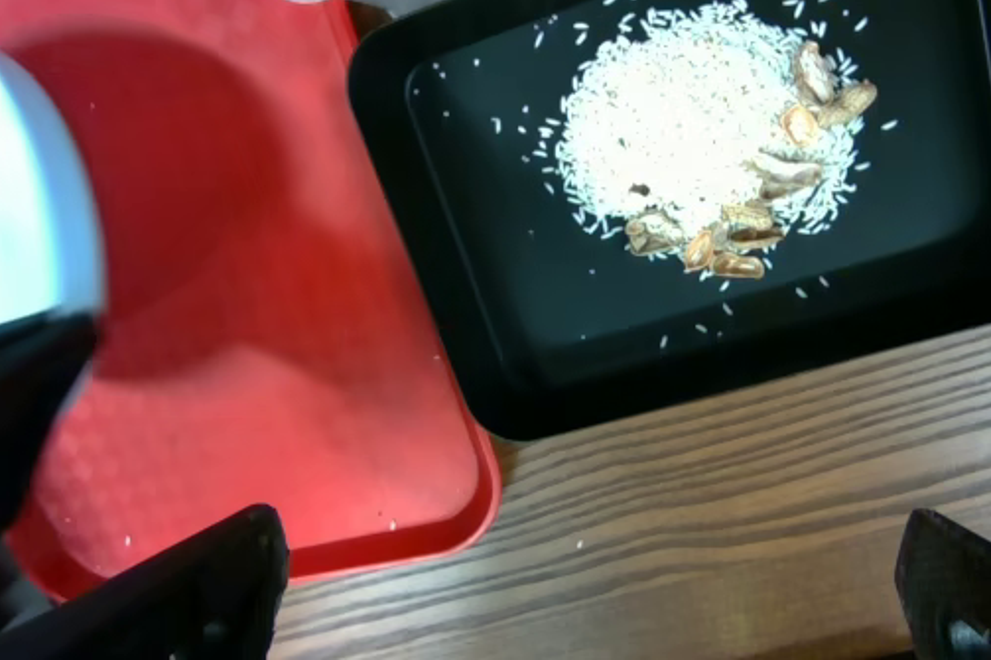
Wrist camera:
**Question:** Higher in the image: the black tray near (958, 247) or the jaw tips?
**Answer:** In the image, the black tray near (958, 247) appears higher than the jaw tips.

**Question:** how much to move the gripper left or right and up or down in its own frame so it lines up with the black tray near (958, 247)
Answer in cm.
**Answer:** Shift 16.5cm right and 2.5cm down.

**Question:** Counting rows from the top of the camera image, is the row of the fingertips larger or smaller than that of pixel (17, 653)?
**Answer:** The row number is smaller for the fingertips.

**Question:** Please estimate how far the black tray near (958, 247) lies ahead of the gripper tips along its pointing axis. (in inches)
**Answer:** 7.9in.

